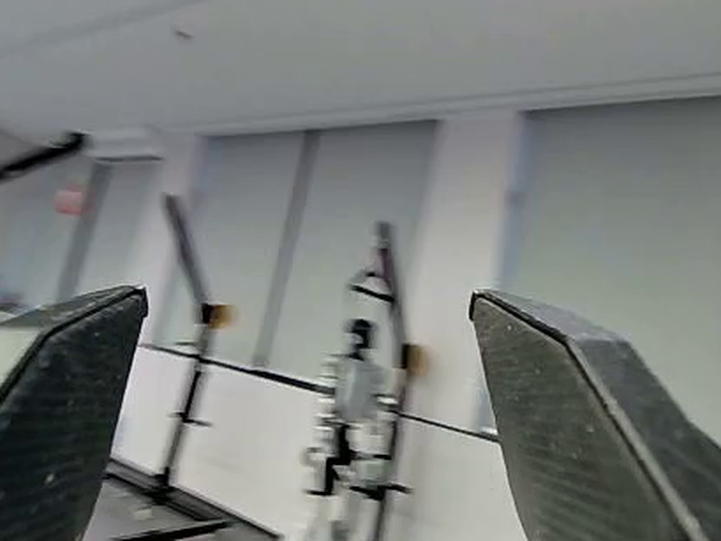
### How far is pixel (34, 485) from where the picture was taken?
about 6.0 cm

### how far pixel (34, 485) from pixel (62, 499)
about 0.9 cm

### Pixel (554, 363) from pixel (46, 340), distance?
about 6.6 cm

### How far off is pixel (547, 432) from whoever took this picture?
about 7.6 cm

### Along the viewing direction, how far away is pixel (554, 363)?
about 7.4 cm

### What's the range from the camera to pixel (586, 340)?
about 7.4 cm

